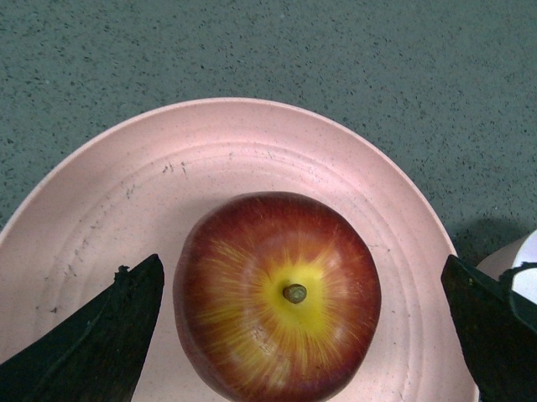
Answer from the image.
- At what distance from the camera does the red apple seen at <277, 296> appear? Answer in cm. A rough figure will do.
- The camera is 10 centimeters from the red apple seen at <277, 296>.
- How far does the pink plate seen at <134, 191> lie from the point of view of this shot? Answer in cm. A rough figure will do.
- The camera is 17 centimeters from the pink plate seen at <134, 191>.
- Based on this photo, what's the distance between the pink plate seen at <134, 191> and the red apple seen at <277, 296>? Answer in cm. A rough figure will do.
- The distance is about 10 centimeters.
